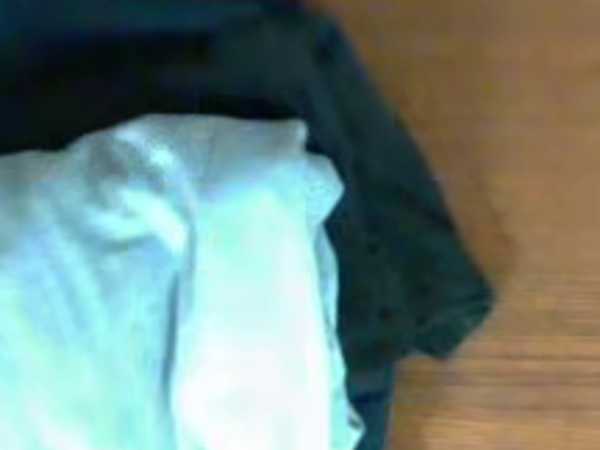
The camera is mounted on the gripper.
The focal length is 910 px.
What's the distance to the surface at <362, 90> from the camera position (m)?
0.34 m
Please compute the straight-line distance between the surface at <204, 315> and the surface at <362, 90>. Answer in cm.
10 cm
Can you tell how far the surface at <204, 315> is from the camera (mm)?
315 mm
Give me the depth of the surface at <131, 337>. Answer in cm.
32 cm
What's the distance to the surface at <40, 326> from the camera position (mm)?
316 mm
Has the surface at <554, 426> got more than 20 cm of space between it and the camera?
yes
